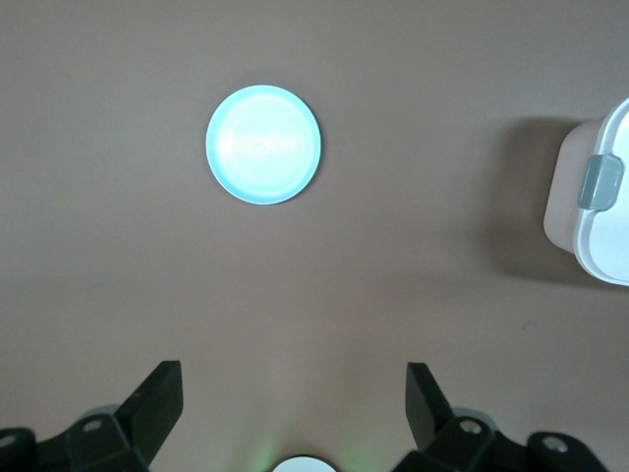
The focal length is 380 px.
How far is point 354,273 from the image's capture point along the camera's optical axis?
0.650m

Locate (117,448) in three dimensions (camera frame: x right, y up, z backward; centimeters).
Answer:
(-4.9, -5.1, -9.2)

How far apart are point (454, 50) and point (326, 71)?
19.8 cm

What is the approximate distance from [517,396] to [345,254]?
39.8 cm

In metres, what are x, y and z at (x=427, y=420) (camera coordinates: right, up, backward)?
(0.035, -0.058, -0.122)

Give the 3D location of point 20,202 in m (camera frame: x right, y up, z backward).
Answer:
(-0.527, 0.068, -0.668)

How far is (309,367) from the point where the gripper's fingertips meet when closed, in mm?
546

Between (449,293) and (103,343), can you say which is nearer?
(449,293)

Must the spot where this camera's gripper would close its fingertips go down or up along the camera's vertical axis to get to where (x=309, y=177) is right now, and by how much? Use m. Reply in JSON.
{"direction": "up", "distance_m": 0.163}

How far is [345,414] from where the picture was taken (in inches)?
27.42

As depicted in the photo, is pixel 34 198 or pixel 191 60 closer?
pixel 191 60

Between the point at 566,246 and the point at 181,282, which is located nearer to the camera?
the point at 566,246

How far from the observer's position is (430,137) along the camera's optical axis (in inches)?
23.73

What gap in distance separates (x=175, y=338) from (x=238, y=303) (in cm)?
13.9

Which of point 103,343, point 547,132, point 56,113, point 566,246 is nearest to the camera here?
point 566,246

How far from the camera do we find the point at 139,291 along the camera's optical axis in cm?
68.2

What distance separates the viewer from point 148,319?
69.0 centimetres

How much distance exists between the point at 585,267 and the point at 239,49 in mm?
586

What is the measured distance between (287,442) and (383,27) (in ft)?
2.418

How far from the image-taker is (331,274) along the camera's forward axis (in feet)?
2.141

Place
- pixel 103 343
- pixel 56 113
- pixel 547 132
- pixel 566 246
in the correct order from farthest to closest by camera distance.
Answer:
pixel 103 343
pixel 56 113
pixel 547 132
pixel 566 246

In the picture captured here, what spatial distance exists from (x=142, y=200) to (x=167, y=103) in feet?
0.548

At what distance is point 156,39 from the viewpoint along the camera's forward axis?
1.986ft

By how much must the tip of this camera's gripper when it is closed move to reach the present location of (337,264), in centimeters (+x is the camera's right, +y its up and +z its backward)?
(4.4, 2.2, -48.4)

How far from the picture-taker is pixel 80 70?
0.622m

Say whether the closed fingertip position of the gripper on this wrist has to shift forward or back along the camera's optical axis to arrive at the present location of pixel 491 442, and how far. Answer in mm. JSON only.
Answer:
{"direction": "back", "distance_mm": 65}

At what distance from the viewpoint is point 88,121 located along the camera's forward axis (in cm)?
63.5
